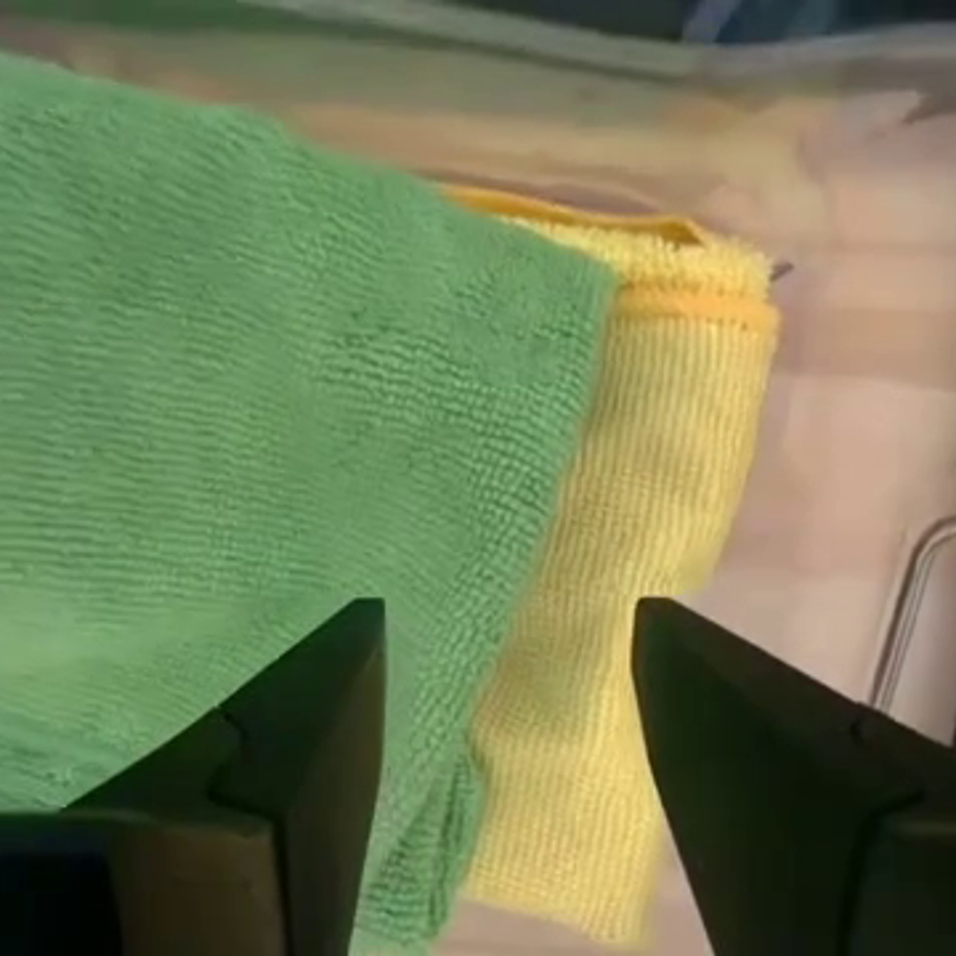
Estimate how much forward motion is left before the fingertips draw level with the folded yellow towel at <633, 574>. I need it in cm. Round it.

Estimated 6cm.

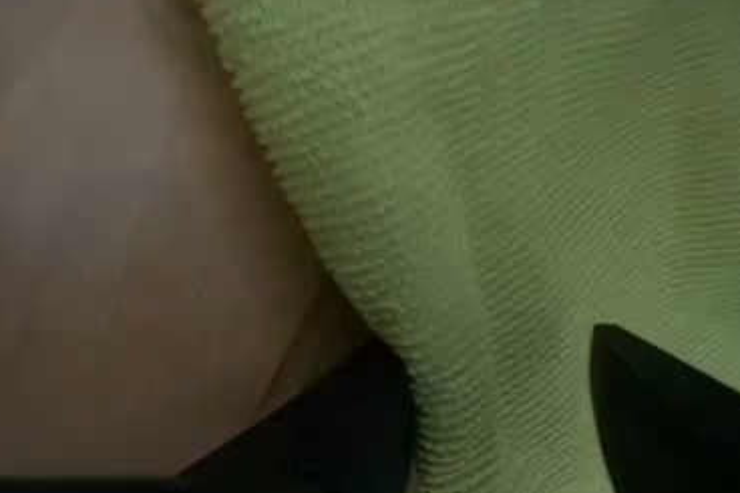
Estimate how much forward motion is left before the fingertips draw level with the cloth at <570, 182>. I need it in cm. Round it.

Estimated 3cm.

